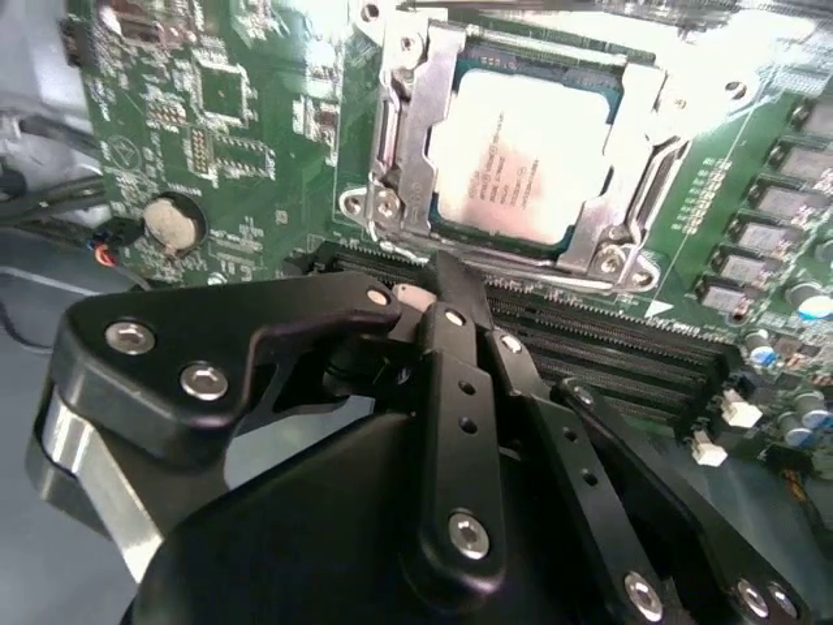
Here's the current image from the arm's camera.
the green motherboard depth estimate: 16.9 centimetres
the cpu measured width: 4.9 centimetres
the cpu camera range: 14.1 centimetres
